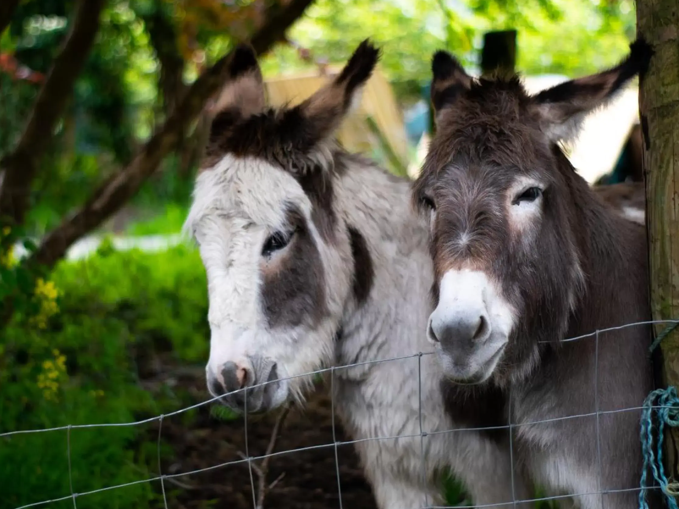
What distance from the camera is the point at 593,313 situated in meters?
2.44

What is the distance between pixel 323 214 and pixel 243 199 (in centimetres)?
33

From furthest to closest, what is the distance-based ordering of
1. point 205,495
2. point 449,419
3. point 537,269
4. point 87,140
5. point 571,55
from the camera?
point 87,140, point 571,55, point 205,495, point 449,419, point 537,269

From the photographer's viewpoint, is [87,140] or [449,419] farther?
[87,140]

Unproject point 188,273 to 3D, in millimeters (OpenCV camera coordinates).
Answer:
(-1463, 182, 7591)

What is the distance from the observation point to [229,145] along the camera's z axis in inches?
110

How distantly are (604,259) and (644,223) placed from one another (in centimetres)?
19

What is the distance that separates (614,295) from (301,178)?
3.59 feet

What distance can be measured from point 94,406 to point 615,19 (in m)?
4.55

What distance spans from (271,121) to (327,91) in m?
0.24

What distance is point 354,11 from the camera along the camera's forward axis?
1597cm

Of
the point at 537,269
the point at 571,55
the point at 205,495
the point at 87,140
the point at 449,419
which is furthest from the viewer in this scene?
the point at 87,140

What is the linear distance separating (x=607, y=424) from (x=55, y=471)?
249 cm

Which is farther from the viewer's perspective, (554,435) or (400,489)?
(400,489)

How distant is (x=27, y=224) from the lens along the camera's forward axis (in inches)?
197

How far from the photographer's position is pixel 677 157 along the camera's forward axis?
2149 mm

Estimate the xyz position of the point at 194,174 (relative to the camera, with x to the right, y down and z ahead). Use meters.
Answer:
(-2.25, -1.24, 12.17)

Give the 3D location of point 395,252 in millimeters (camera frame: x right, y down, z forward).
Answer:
(207, -7, 2949)

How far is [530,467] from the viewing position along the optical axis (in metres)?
2.53

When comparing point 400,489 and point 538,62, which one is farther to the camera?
point 538,62

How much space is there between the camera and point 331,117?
279 cm

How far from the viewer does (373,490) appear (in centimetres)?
304

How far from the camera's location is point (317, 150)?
9.20 feet
